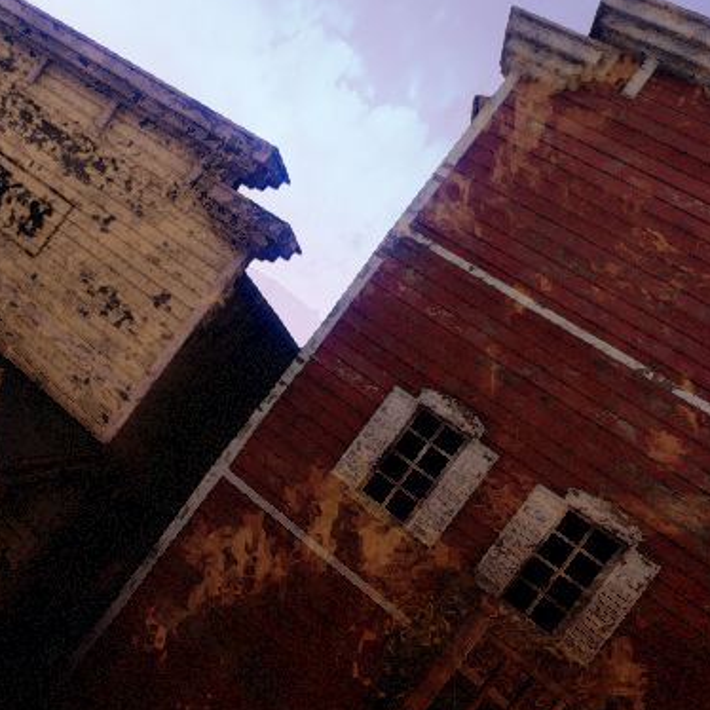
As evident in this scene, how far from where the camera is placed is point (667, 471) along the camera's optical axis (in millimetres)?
7376

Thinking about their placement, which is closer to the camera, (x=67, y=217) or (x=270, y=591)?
(x=270, y=591)

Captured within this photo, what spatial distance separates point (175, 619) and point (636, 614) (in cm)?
539

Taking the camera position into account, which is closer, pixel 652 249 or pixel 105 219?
pixel 652 249

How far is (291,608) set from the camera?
731 cm

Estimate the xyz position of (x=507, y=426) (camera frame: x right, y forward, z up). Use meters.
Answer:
(1.77, 7.64, -0.88)

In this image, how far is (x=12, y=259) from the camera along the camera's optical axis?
29.0ft

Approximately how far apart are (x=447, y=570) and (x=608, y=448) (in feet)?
7.63

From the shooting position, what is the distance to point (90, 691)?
725 cm

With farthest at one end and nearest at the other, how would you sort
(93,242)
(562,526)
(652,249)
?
(562,526) → (93,242) → (652,249)

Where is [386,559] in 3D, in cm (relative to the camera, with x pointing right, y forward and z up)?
(34, 737, -249)

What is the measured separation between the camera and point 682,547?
715cm

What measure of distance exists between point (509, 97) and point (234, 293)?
449 cm

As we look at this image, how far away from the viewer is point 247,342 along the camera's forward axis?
10196 mm

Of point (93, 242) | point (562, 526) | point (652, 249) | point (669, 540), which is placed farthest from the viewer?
point (562, 526)

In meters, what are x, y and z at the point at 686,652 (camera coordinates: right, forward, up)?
(3.45, 6.90, -3.19)

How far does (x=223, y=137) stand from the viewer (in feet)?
28.1

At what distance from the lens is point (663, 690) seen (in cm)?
682

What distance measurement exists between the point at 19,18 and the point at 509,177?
8179 millimetres

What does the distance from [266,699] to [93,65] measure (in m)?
9.48

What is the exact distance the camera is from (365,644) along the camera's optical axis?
715 cm

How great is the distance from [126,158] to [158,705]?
305 inches

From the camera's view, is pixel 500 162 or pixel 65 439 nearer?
pixel 65 439
